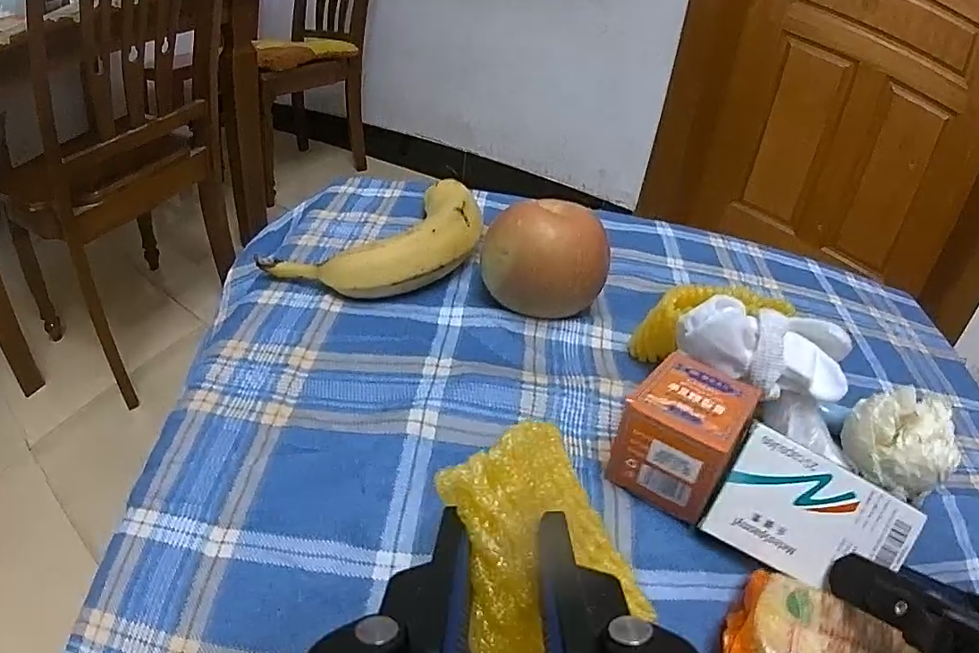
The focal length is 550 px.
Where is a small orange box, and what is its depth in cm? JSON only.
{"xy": [684, 424], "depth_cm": 19.8}
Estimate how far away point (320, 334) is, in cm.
26.7
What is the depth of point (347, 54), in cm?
140.6
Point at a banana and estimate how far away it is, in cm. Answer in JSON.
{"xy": [420, 254], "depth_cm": 28.9}
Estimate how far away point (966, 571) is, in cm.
20.7
